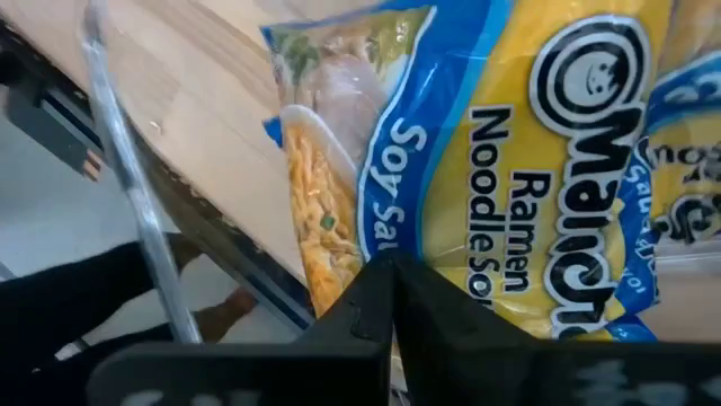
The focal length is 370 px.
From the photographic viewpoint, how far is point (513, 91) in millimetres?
80

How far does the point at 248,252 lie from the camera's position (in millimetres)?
218

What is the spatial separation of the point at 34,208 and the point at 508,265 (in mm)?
1992

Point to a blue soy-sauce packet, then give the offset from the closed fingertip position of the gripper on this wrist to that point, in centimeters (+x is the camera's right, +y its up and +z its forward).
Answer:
[541,169], offset (3.2, 2.6, -2.4)

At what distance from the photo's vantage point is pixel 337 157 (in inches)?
3.93

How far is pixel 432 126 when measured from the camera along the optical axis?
8.7cm

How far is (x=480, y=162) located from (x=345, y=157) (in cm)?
3.5

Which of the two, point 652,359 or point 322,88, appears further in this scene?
point 322,88

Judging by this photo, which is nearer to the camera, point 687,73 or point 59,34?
point 687,73

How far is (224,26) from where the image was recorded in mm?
188

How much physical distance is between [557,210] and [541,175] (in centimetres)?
1.0

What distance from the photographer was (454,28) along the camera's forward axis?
80mm

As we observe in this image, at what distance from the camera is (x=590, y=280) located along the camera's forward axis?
3.64 inches

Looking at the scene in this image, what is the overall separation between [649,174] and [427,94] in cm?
6.0

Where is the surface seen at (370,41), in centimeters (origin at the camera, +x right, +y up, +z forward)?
(0.3, 4.0, 9.0)

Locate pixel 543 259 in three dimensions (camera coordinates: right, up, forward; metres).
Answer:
(0.047, -0.015, 0.094)

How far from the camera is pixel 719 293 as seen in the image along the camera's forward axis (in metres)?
0.135

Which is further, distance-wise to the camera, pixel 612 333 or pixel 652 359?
pixel 612 333
